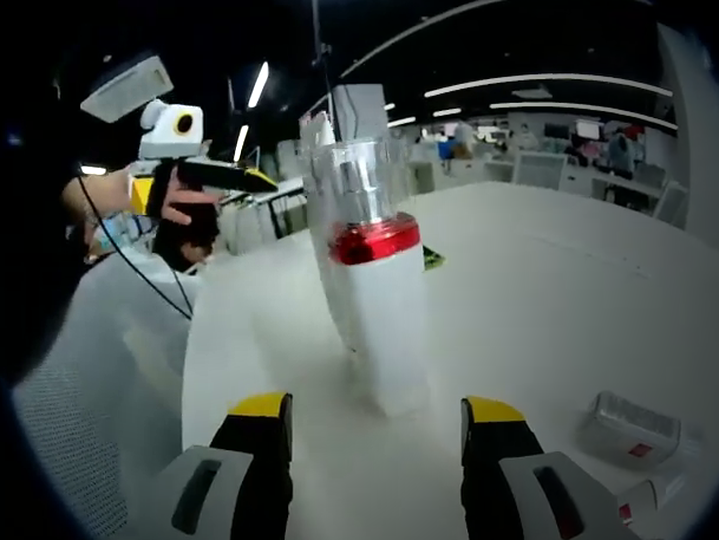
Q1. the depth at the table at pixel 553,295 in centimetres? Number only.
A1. 21.9

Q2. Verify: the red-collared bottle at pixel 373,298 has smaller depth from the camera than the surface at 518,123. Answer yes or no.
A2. Yes

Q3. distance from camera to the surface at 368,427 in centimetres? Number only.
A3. 14.7

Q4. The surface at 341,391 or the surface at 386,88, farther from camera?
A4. surface at 386,88

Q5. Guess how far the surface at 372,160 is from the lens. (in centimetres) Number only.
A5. 9.7

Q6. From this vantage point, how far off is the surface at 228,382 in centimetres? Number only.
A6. 20.7

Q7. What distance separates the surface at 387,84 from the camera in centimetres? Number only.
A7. 426.1

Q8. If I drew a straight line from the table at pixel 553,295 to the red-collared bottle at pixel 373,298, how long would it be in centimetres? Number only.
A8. 24.0

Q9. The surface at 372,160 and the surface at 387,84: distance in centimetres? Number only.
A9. 576.9

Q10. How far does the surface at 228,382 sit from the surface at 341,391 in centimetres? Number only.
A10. 12.2

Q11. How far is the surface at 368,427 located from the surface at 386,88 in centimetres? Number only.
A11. 597.3

